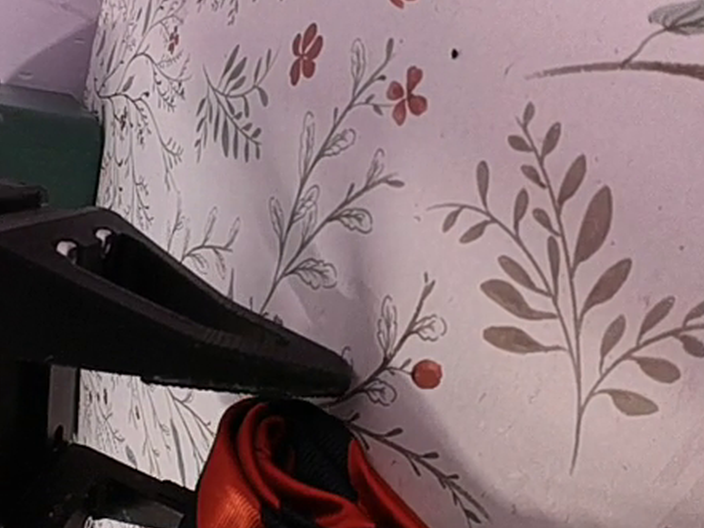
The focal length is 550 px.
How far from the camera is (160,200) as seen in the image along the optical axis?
233 millimetres

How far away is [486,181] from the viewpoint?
0.092 metres

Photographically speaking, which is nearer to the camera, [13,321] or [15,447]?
[13,321]

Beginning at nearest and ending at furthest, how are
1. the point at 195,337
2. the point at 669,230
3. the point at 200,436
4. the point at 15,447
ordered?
the point at 669,230, the point at 195,337, the point at 15,447, the point at 200,436

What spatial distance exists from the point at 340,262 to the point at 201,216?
0.087 metres

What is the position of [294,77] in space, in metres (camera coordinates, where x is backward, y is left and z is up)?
(-0.144, 0.015, 0.052)

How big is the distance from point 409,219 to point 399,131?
0.062 ft

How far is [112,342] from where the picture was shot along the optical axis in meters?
0.089

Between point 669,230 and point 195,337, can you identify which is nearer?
point 669,230

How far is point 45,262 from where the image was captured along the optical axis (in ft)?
0.276

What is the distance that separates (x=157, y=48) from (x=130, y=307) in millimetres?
212

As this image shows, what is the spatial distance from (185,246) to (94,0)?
416mm

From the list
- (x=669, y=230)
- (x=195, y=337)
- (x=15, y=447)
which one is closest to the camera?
(x=669, y=230)

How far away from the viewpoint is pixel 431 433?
0.327ft

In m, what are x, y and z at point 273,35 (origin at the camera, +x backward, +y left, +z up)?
(-0.155, 0.023, 0.070)

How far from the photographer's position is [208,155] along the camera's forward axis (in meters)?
0.191

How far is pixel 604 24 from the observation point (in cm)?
7.3

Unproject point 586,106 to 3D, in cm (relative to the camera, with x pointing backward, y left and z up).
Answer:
(-7.6, -3.6, 2.4)

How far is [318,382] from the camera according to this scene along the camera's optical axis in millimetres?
109

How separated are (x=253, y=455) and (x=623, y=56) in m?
0.103

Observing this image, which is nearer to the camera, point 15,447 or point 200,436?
point 15,447

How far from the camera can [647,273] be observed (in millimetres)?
68

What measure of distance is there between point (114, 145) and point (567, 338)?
0.316 meters
